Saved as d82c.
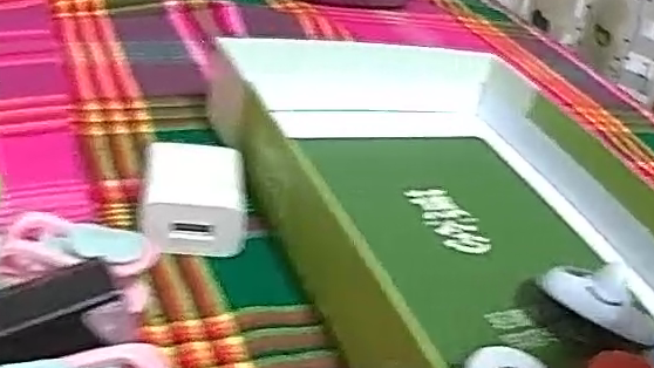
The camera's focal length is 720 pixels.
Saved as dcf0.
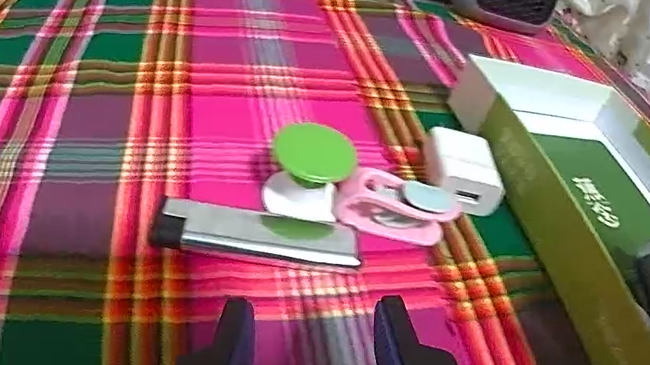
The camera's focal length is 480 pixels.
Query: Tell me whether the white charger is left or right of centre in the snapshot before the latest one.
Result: Left.
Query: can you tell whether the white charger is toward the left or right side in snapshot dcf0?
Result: Right.
